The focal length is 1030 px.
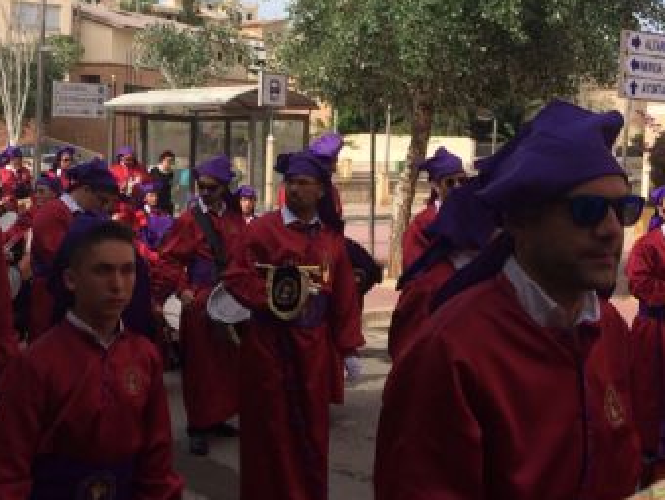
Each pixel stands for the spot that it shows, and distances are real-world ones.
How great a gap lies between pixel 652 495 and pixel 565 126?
787 mm

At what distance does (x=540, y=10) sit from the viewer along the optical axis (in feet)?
44.9

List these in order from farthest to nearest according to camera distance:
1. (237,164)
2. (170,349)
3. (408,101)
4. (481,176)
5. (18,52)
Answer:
(18,52) > (237,164) > (408,101) > (170,349) > (481,176)

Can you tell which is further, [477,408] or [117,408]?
[117,408]

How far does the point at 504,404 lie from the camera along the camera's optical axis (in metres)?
2.10

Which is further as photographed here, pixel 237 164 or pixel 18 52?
pixel 18 52

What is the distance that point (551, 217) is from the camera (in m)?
2.19

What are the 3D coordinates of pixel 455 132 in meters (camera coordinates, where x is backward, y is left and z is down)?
(-43.04, -5.10, -4.87)

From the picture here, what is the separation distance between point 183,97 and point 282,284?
477 inches

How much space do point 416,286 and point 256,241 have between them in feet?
3.15

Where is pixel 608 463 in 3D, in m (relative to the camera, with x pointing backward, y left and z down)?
(-2.25, -0.59, 0.45)

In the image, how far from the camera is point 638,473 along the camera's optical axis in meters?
2.41

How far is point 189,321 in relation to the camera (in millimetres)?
7863

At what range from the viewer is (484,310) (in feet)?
7.23

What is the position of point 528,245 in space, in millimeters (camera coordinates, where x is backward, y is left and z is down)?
(-2240, -419, -11)

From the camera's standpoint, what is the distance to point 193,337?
7.73 meters

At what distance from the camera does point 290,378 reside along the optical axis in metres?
5.63

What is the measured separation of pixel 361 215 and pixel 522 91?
14.4m

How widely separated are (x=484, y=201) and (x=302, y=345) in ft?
11.4

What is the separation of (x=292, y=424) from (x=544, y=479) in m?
3.55

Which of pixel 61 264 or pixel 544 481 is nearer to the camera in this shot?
pixel 544 481

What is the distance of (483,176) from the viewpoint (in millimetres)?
2653

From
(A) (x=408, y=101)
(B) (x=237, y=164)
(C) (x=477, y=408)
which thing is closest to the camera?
(C) (x=477, y=408)
